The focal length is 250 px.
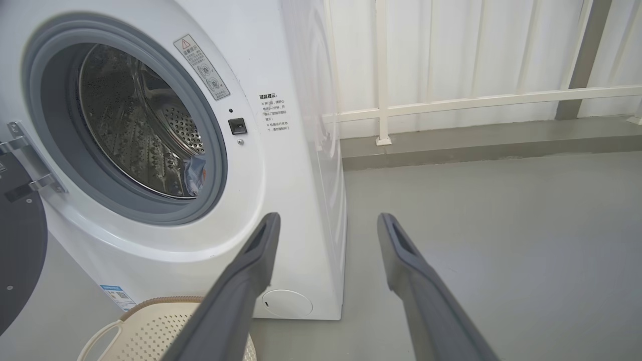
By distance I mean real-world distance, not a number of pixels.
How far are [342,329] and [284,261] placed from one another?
8.55 inches

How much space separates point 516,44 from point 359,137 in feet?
2.266

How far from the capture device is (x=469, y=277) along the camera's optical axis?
55.9 cm

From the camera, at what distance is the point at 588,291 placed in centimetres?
47.4

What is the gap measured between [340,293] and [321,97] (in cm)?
38.3

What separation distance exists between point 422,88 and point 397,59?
162 millimetres

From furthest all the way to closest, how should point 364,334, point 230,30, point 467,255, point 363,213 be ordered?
point 363,213
point 467,255
point 364,334
point 230,30

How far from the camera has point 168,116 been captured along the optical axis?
2.150 feet

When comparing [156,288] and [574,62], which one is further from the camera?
[574,62]

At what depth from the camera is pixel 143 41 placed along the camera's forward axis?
0.281 metres

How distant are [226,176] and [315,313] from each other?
0.326 meters

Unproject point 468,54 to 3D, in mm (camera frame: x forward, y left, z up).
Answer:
(926, -570, 487)

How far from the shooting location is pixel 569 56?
0.893 metres

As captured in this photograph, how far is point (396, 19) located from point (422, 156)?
21.24 inches

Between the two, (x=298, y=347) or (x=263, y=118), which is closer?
(x=263, y=118)

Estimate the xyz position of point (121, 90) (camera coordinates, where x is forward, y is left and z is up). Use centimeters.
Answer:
(55.6, 47.0, 21.2)

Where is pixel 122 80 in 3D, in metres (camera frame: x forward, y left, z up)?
(0.552, 0.465, 0.235)

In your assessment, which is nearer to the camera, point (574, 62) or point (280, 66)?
point (280, 66)

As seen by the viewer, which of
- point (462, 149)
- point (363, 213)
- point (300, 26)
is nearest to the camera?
point (300, 26)

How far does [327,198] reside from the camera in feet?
1.345

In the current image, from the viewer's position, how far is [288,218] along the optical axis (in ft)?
1.218

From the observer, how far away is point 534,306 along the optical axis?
0.474 metres

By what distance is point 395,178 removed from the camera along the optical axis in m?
1.011
